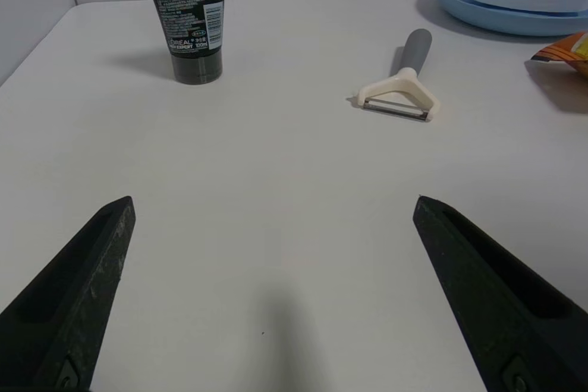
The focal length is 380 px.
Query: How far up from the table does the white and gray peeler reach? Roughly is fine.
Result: 20 millimetres
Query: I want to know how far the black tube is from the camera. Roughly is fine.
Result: 316 millimetres
